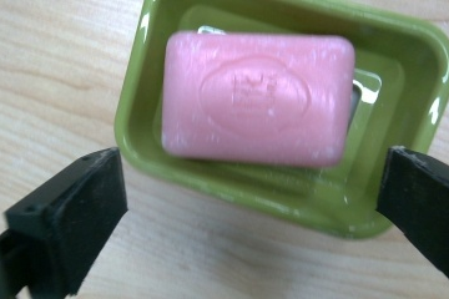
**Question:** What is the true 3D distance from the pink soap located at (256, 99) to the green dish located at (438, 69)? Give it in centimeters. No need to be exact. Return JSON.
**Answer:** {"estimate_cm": 7}

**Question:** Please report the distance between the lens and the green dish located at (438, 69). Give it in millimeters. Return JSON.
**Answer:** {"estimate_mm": 99}

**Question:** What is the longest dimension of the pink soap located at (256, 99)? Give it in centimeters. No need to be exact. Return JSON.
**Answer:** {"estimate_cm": 7}

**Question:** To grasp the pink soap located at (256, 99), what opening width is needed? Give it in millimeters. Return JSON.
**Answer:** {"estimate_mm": 49}

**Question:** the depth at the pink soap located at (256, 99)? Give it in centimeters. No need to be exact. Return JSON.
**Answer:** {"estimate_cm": 10}

